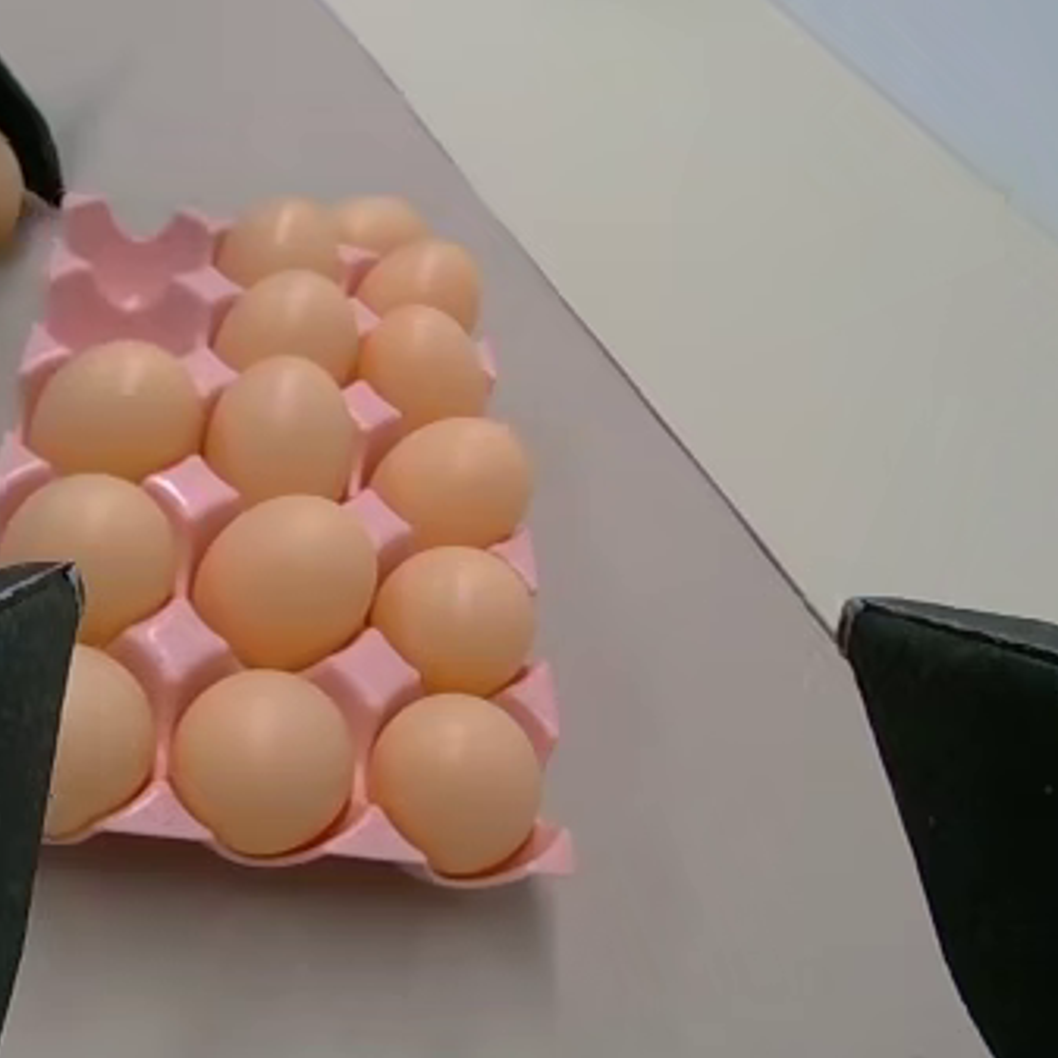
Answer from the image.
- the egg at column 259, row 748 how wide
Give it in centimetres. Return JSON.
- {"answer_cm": 3.7}
